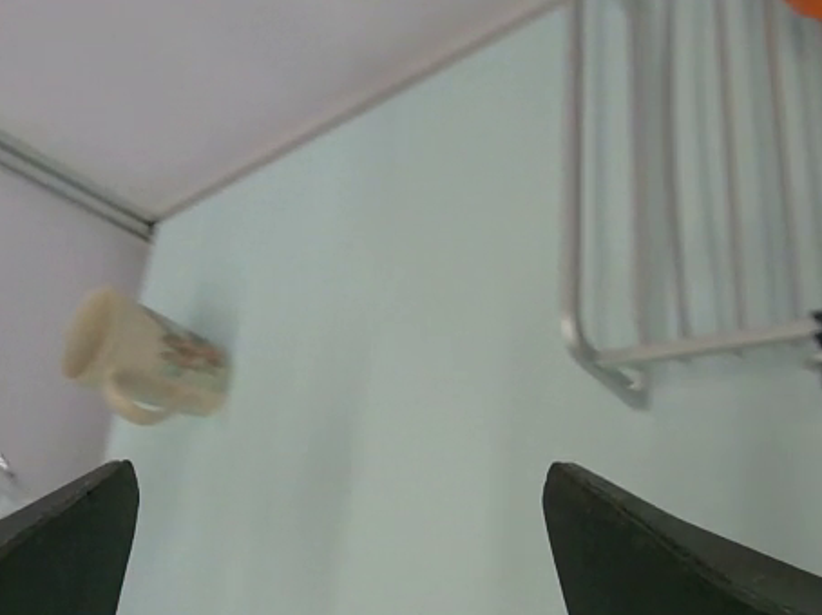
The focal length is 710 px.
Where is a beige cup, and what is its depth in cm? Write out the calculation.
Position in the image: (152, 371)
Opposite edges: (70, 327), (218, 408)
Size in pixels = sqrt((218 - 70)^2 + (408 - 327)^2) = 169 px
Actual size ≈ 15.6 cm
Depth = focal length * actual size / size in pixels = 710 * 15.6 / 169 = 65.5 cm
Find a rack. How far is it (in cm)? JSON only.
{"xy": [741, 181], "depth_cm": 39.9}
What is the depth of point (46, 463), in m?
0.845
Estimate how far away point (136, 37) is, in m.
0.654
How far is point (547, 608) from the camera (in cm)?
40.4
